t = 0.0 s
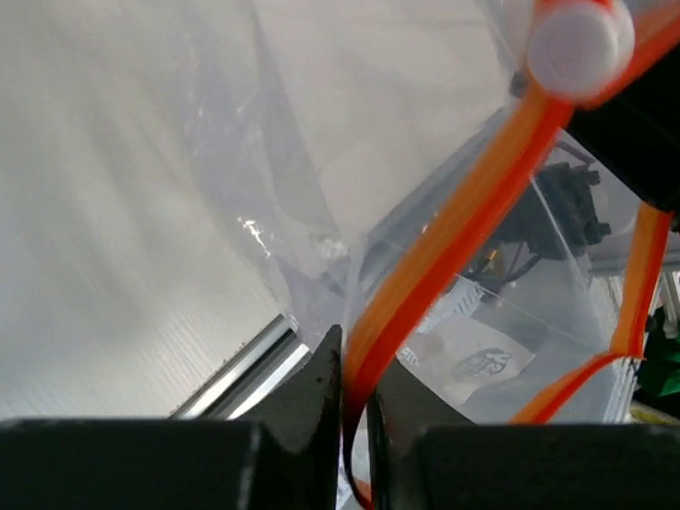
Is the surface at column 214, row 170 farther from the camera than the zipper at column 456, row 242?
yes
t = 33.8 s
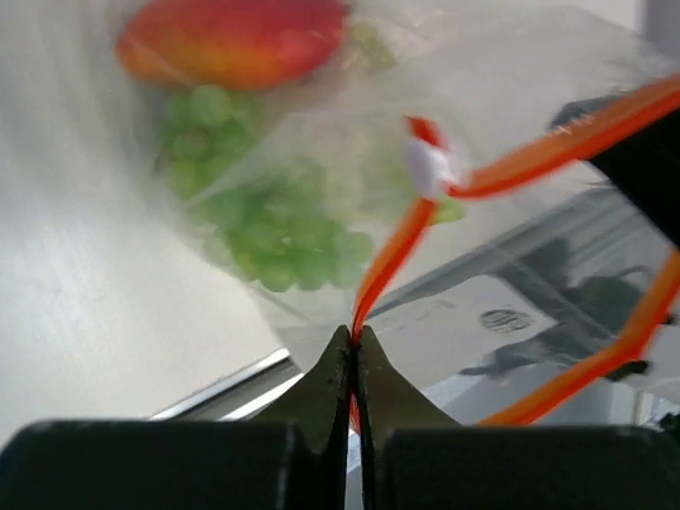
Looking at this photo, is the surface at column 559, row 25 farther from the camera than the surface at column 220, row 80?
yes
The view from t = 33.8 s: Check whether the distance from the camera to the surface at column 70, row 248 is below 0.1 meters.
no
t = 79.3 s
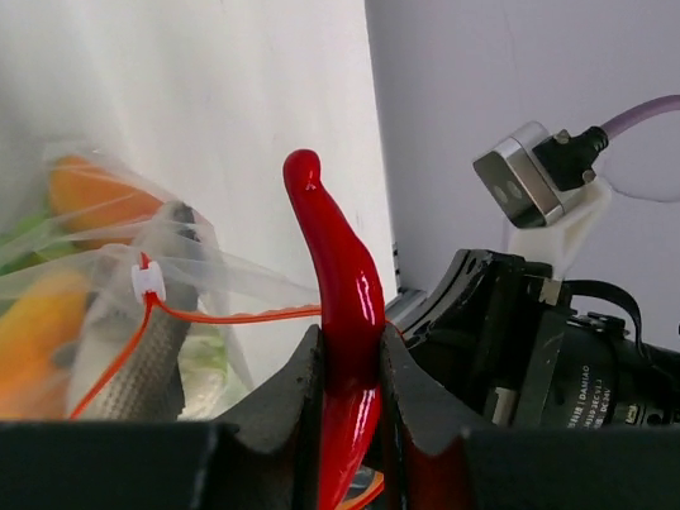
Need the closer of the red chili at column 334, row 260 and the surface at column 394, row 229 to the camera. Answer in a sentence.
Of the red chili at column 334, row 260 and the surface at column 394, row 229, the lower depth value goes to the red chili at column 334, row 260.
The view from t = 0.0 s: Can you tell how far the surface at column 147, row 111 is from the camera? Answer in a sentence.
From where the picture was taken, the surface at column 147, row 111 is about 0.307 meters away.
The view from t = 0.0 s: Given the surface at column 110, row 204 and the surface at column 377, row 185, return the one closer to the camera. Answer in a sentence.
When the surface at column 110, row 204 and the surface at column 377, row 185 are compared by distance to the camera, the closer is the surface at column 110, row 204.
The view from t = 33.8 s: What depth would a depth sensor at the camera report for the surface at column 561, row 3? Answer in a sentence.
From where the picture was taken, the surface at column 561, row 3 is about 0.421 meters away.
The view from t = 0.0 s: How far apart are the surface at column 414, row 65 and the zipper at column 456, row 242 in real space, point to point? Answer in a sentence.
The zipper at column 456, row 242 lies at a distance from the surface at column 414, row 65 of about 0.445 meters.
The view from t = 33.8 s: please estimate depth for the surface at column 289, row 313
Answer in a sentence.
The depth of the surface at column 289, row 313 is 0.338 meters.
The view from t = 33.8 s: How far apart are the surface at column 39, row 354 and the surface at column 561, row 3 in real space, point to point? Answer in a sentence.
The distance from the surface at column 39, row 354 to the surface at column 561, row 3 is 0.468 meters.
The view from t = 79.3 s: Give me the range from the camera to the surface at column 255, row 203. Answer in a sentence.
The estimated depth of the surface at column 255, row 203 from the camera is 0.469 meters.
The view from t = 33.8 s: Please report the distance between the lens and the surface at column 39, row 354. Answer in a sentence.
Looking through the camera, the surface at column 39, row 354 is about 0.265 meters away.
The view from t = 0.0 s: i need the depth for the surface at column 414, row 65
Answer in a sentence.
The depth of the surface at column 414, row 65 is 0.506 meters.
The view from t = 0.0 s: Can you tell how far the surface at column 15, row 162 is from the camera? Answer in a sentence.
The surface at column 15, row 162 has a depth from the camera of 0.255 meters.
